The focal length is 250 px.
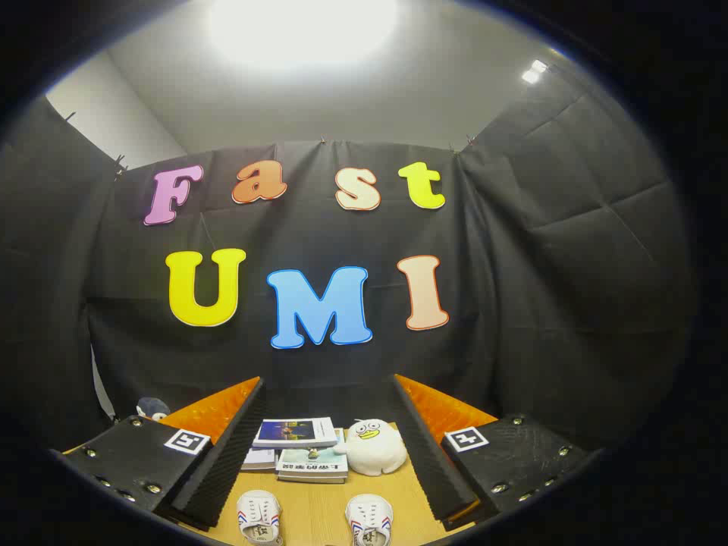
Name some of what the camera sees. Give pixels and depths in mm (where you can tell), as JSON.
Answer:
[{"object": "pale wooden tabletop", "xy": [321, 515]}, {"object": "round white plush duck toy", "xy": [375, 448], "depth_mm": 433}]

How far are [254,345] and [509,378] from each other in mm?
900

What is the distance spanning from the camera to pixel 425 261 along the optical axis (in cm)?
93.6

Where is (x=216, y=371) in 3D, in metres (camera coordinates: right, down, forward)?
(-0.522, 0.409, 0.718)

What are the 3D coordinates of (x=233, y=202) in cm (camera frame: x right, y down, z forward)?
(-51.8, -33.7, 87.8)

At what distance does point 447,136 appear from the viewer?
2058 millimetres

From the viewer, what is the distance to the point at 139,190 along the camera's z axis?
0.81 metres

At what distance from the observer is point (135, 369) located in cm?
62.8

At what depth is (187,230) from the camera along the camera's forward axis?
819 millimetres

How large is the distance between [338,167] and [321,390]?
102.0 centimetres

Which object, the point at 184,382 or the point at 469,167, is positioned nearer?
the point at 184,382

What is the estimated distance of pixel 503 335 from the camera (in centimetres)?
74.5

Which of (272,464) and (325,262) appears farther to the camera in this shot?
(325,262)

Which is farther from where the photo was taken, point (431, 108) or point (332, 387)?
point (431, 108)

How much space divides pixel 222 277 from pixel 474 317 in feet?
3.17

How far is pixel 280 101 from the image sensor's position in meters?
1.59

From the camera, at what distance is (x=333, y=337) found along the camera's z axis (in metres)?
0.83

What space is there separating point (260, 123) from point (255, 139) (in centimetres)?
23.2
